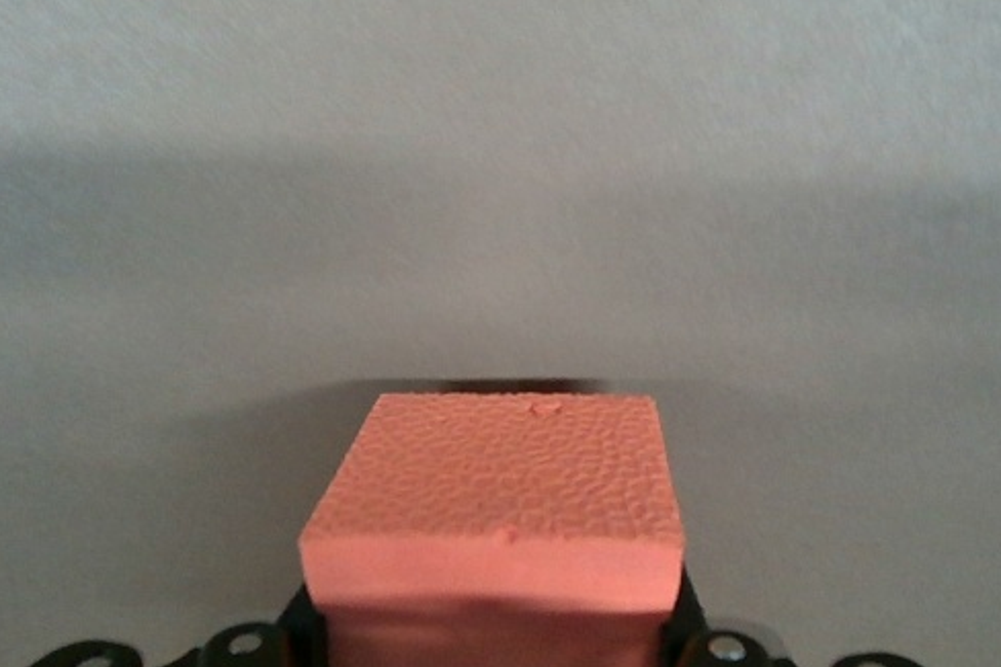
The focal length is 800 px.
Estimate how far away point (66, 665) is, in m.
0.105
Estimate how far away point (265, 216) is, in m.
0.181
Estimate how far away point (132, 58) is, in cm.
17.2
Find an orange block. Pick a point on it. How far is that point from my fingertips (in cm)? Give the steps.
Where the fingertips would meet: at (506, 598), depth ≈ 16.4 cm
Orange block: at (493, 536), depth ≈ 11.7 cm
Ahead = object depth - fingertip depth = 11.7 - 16.4 = -4.7 cm
Right of the fingertips ≈ 0.1 cm
Down from the fingertips ≈ -2.7 cm
Straight-line distance = √(ahead² + right² + down²) = √((-4.7)² + 0.1² + (-2.7)²) = 5.4 cm
